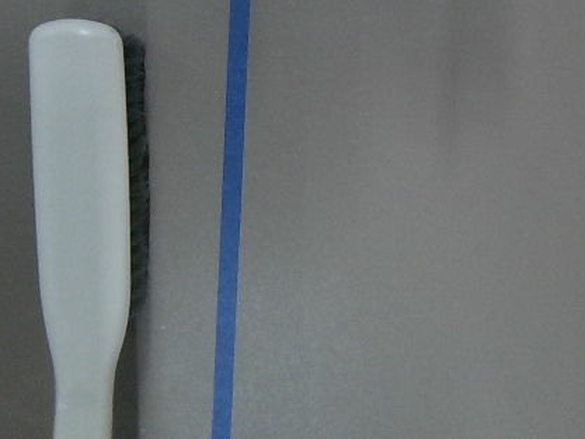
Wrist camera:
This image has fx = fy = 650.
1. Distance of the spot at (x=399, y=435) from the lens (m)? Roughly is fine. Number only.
0.35
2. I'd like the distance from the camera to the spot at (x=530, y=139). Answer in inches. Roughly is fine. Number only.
13
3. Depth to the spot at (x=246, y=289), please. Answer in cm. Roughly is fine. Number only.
34
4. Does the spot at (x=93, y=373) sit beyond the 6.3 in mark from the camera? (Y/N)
Y
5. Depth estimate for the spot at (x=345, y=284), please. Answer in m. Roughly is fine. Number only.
0.34
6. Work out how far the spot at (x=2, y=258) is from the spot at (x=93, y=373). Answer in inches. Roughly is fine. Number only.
3
